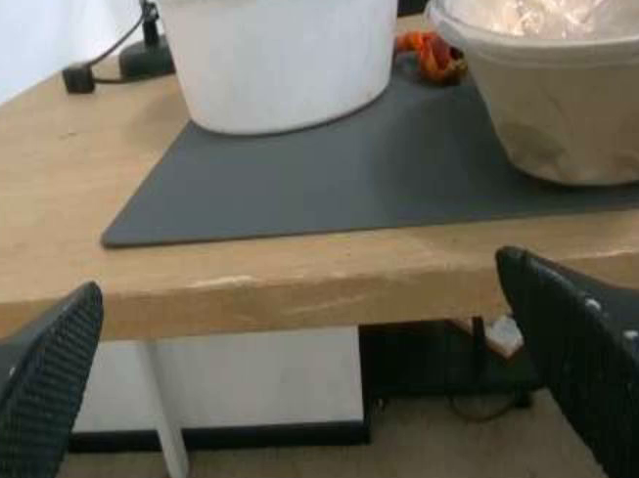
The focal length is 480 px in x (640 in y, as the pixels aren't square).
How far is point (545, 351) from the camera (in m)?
0.097
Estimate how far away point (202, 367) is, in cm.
110.8
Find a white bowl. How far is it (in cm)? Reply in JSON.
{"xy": [280, 40], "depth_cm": 33.3}
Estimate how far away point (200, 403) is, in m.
1.142
